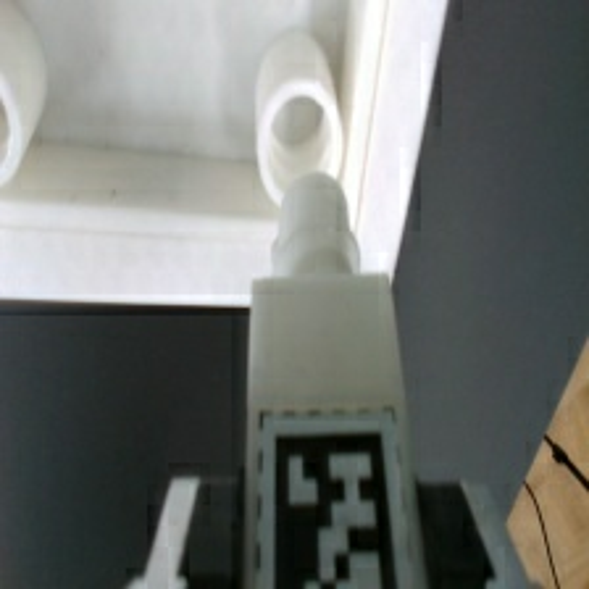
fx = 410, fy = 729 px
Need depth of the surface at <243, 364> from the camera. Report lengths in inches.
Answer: 9.4
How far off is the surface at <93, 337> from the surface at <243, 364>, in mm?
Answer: 79
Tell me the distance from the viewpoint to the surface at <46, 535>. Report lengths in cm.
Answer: 27.6
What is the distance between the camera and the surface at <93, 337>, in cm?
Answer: 21.9
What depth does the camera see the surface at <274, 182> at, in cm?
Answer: 16.3
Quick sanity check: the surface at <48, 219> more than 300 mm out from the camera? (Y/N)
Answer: N
